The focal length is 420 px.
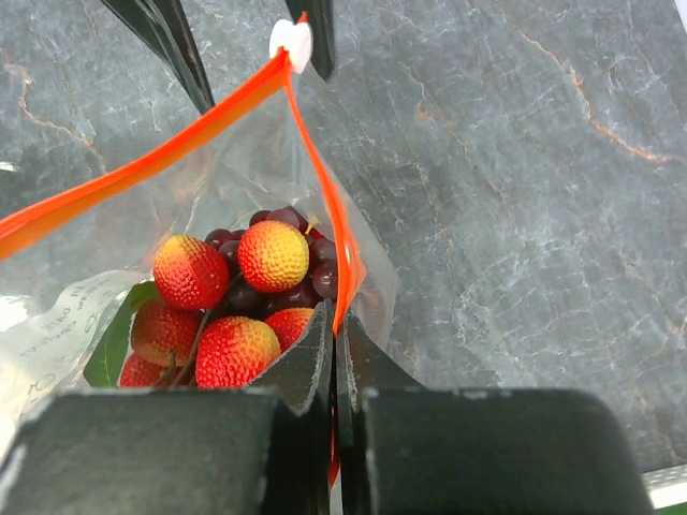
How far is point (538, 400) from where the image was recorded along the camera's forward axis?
0.034m

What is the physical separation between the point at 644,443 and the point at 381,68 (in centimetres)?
39.2

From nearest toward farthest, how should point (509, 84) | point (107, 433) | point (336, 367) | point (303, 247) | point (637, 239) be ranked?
point (107, 433) < point (336, 367) < point (303, 247) < point (637, 239) < point (509, 84)

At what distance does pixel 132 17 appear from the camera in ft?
0.577

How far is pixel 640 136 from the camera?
0.379 m

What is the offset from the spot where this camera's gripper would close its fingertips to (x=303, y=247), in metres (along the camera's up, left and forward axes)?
(0.027, 0.018, 0.069)

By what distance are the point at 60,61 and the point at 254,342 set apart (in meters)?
0.409

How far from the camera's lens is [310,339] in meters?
0.109

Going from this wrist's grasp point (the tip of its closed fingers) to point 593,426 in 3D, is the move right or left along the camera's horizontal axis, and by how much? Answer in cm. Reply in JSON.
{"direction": "right", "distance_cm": 2.2}

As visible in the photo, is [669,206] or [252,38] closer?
[669,206]

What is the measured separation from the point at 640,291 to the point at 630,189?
3.59 inches

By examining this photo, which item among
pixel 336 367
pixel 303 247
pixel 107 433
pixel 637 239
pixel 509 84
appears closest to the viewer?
pixel 107 433

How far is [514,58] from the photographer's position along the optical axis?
399mm

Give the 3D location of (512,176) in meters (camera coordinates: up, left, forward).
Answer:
(0.074, -0.153, 0.375)

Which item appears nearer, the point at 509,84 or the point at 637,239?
the point at 637,239

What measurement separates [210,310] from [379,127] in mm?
253

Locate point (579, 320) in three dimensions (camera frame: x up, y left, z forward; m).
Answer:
(-0.052, -0.198, 0.348)

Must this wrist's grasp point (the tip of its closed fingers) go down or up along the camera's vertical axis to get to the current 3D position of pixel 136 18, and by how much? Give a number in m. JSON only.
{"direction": "up", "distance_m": 0.122}

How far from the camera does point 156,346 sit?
0.193 m

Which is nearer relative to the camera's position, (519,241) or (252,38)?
(519,241)

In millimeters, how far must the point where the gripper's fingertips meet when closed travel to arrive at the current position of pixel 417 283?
219

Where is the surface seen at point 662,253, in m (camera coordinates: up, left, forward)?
(0.004, -0.277, 0.357)

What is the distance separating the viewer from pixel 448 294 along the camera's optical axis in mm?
356

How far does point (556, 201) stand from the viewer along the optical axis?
369 mm

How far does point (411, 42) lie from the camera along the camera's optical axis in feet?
1.331

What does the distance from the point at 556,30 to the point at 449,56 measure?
109mm

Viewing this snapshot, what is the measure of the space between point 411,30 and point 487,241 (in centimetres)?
22.2
